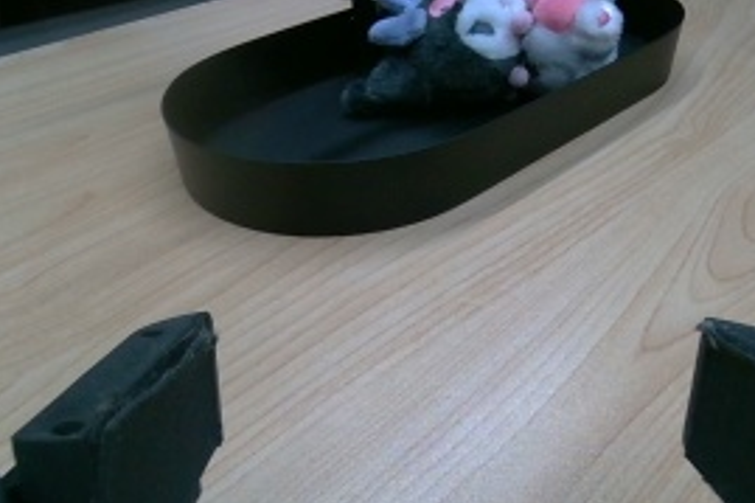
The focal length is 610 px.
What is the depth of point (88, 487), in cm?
6.4
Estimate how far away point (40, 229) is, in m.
0.249
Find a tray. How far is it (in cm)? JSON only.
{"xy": [296, 170], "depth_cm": 21.4}
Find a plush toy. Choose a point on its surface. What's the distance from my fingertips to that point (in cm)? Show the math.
Where the fingertips would meet: at (445, 355), depth ≈ 11.4 cm
Plush toy: at (573, 37), depth ≈ 27.7 cm
Forward = object depth − fingertip depth = 27.7 − 11.4 = 16.3 cm
Right of the fingertips ≈ 7.3 cm
Down from the fingertips ≈ -13.4 cm
Distance = √(forward² + right² + down²) = √(16.3² + 7.3² + (-13.4)²) = 22.3 cm
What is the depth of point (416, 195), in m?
0.229
